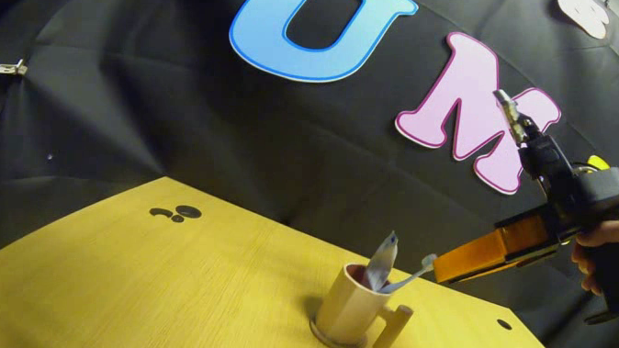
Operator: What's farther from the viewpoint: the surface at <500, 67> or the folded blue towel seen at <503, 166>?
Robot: This photo doesn't show any folded blue towel.
Operator: Along the viewing direction, how far away is the surface at <208, 168>? No need to be exact.
Robot: Depth: 65 centimetres.
Operator: I want to know how far the surface at <515, 316> is from the camera. No need to be exact.
Robot: The surface at <515, 316> sits about 67 centimetres away.
Operator: depth of the table seen at <125, 305>
No need to be exact.
Robot: Roughly 25 centimetres from the viewpoint.
